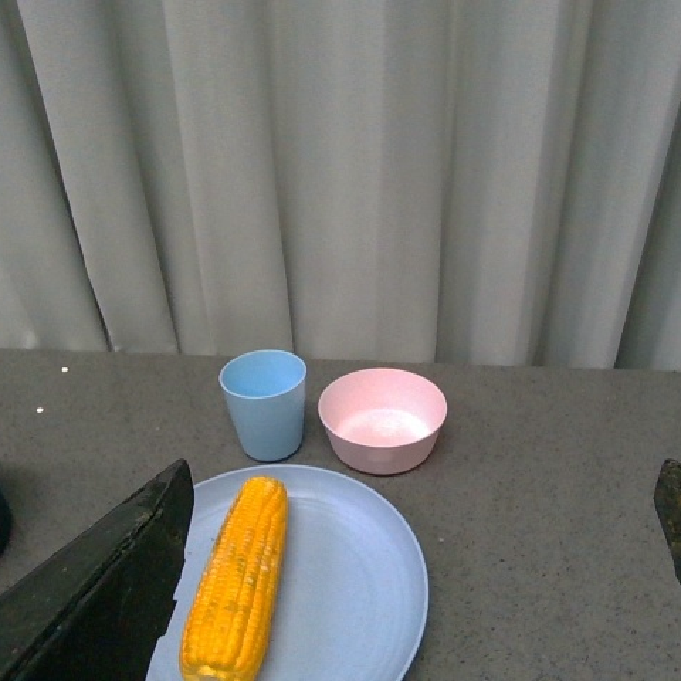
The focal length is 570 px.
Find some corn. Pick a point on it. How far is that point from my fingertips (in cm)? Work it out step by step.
Where the fingertips would meet: at (411, 474), depth ≈ 10.0 cm
Corn: at (239, 575), depth ≈ 36.1 cm
Ahead = object depth - fingertip depth = 36.1 - 10.0 = 26.1 cm
Right of the fingertips ≈ -9.0 cm
Down from the fingertips ≈ 12.4 cm
Total distance = sqrt(ahead^2 + right^2 + down^2) = sqrt(26.1^2 + (-9.0)^2 + 12.4^2) = 30.3 cm
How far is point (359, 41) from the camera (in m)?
0.499
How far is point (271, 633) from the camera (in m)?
0.373
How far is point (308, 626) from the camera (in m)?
0.377
